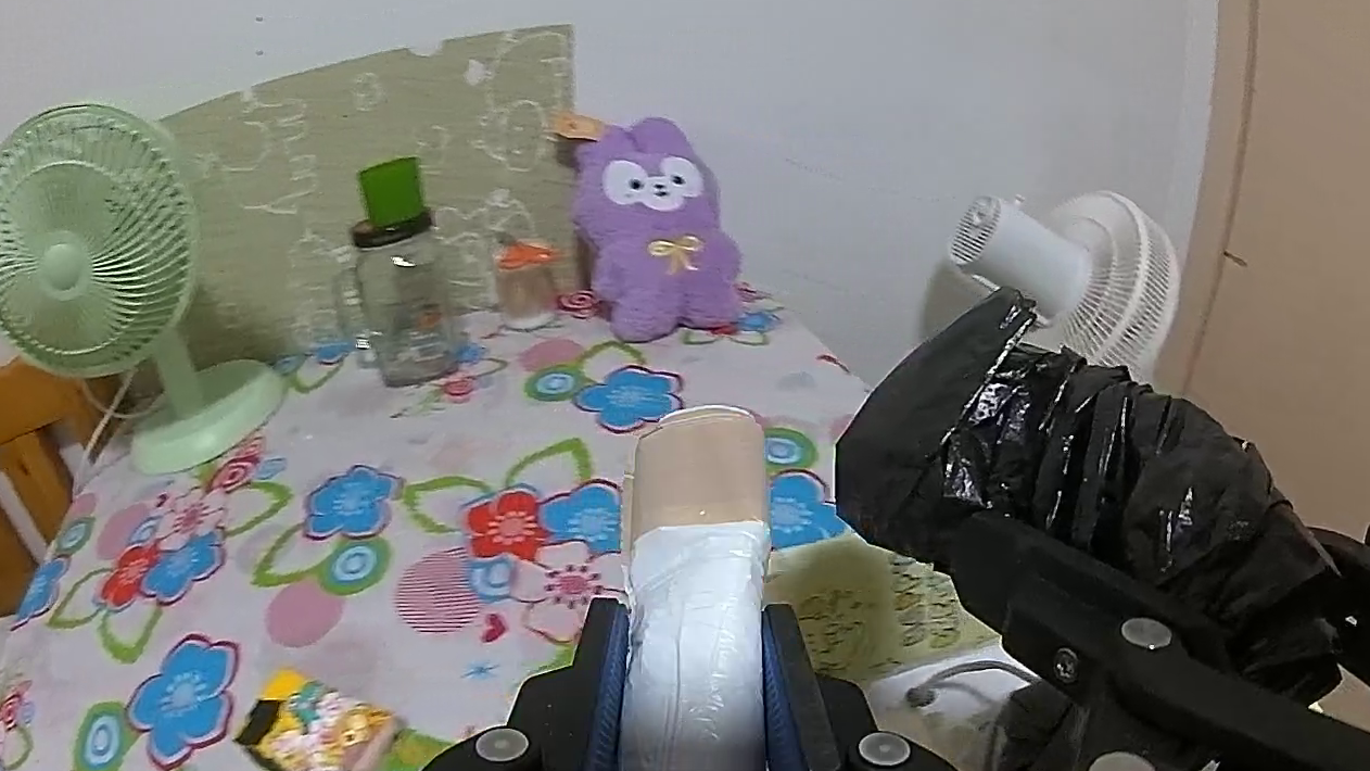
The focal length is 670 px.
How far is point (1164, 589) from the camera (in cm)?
7.5
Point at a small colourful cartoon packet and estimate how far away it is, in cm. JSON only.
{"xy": [300, 730], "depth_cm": 24.5}
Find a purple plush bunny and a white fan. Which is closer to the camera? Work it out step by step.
Purple plush bunny: pixel (644, 200), depth ≈ 55.8 cm
White fan: pixel (1096, 268), depth ≈ 63.3 cm
Compare the depths: 55.8 < 63.3
Answer: purple plush bunny
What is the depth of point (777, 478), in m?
0.41
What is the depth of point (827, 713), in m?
0.09
